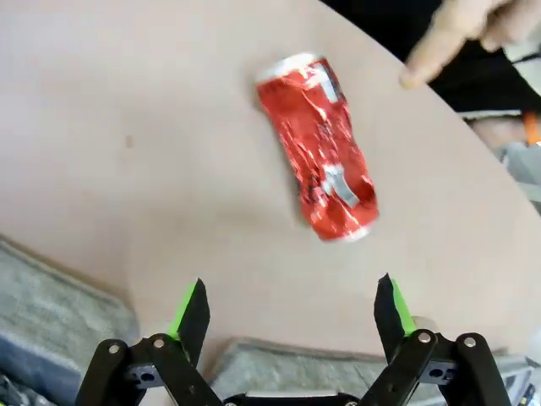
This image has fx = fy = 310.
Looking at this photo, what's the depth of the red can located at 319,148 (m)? 0.200 m
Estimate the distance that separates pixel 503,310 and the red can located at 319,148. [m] 0.485 m
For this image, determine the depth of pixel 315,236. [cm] 25.1 cm
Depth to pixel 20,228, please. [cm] 17.0 cm
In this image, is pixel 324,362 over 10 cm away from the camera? yep
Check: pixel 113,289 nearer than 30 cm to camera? yep
